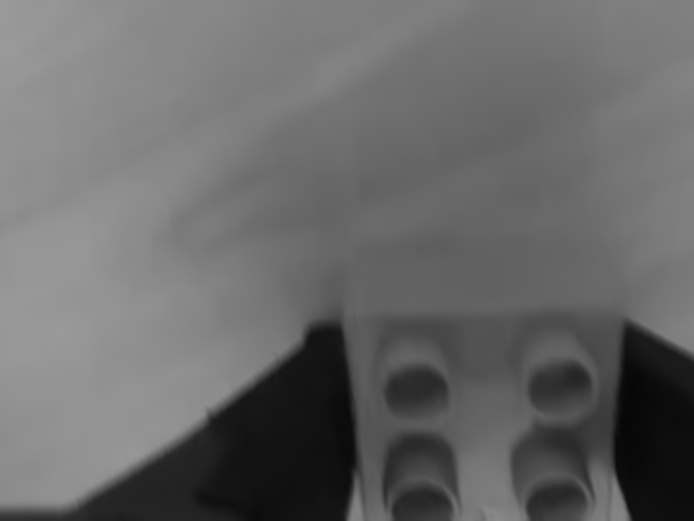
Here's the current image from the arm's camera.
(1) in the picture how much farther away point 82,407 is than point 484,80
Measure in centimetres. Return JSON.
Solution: {"answer_cm": 2.1}
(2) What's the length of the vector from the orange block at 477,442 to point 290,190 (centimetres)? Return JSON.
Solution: {"answer_cm": 4.1}
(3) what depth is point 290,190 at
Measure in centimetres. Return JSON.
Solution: {"answer_cm": 10.2}
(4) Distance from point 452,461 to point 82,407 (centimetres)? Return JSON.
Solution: {"answer_cm": 5.8}
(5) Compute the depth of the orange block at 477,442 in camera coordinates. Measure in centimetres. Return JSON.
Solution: {"answer_cm": 9.1}
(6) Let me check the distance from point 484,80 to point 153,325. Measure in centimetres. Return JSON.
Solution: {"answer_cm": 5.8}
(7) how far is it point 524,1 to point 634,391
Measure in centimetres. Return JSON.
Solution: {"answer_cm": 4.9}
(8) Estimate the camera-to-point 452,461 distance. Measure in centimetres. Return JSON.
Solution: {"answer_cm": 9.1}
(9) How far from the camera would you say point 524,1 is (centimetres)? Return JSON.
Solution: {"answer_cm": 9.1}
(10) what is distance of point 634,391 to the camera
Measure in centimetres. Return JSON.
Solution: {"answer_cm": 8.7}
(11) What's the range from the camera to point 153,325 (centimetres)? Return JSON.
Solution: {"answer_cm": 11.1}
